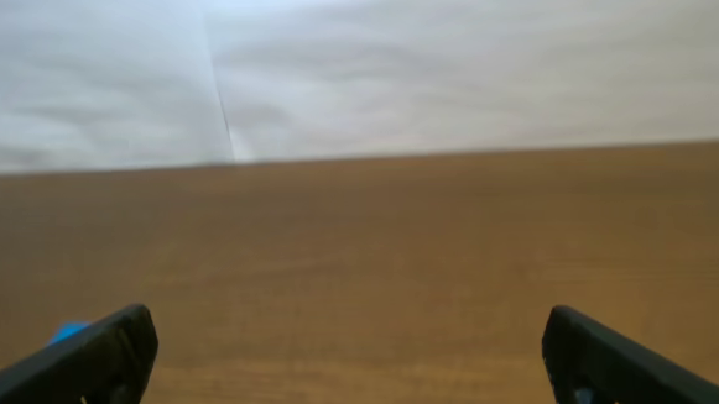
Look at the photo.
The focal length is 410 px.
Comparing point (707, 349) with point (613, 244), the object at greater depth is point (613, 244).
From the look of it, point (93, 211) is 55.2 cm from the camera.
The distance from point (93, 211) to point (634, 77) is 77.3 cm.
The depth at point (629, 106) is 58.8 cm.
The z-distance from the camera to point (634, 77) is 56.5 cm.
In this image, the depth of point (402, 256) is roughly 43.3 cm.
The z-distance from the camera to point (693, 339) is 32.6 cm.
